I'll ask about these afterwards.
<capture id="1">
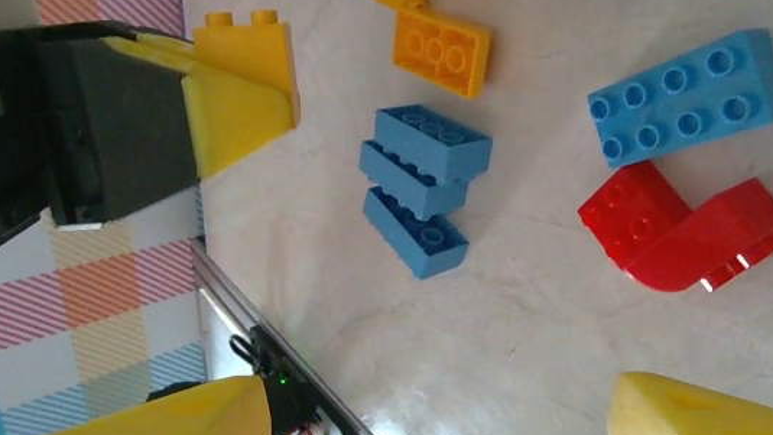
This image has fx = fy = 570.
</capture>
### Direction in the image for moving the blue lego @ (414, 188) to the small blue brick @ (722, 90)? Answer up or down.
up

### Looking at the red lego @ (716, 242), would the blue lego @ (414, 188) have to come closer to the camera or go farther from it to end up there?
closer

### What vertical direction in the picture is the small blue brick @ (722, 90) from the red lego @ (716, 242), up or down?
up

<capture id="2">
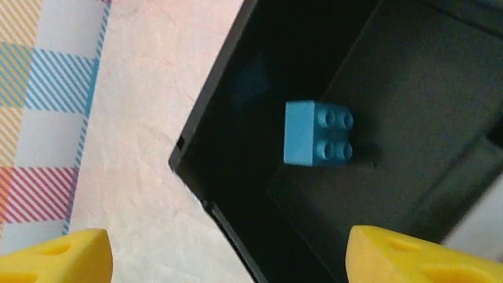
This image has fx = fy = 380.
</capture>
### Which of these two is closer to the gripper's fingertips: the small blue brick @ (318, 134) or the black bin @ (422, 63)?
small blue brick

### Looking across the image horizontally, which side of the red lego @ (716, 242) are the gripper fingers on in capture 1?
left

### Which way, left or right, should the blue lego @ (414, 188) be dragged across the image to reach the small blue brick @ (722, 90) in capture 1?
right

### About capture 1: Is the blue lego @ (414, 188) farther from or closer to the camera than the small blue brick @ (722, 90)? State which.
farther

